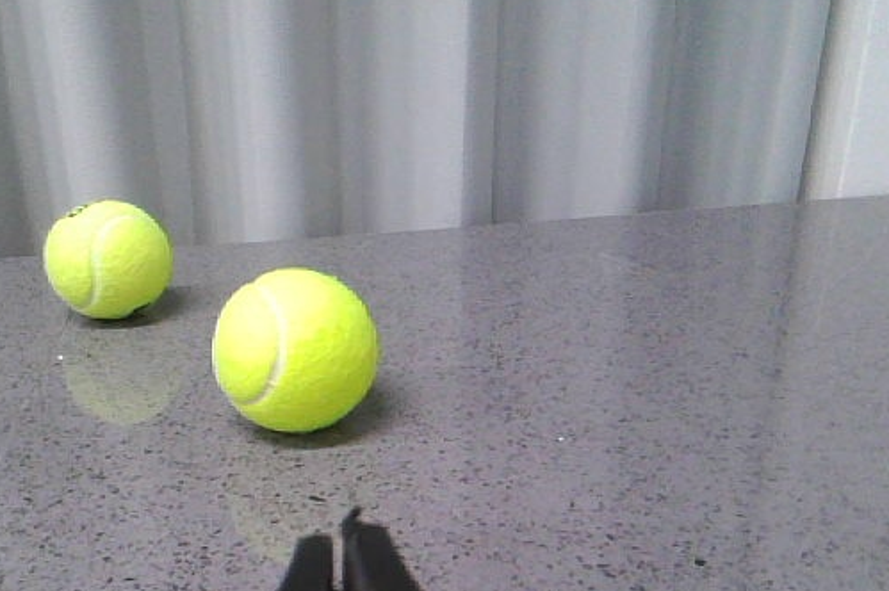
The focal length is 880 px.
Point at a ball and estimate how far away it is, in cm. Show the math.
Position in the image: (294, 349)
Edge pixels: (212, 349), (378, 349)
Apparent size = 378 - 212 = 166 px
True size ~ 6.5 cm
Distance from the camera = focal length * true size / apparent size = 880 * 6.5 / 166 = 34.5 cm
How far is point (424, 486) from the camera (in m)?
0.314
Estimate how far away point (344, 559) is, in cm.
10.4
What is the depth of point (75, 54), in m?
0.593
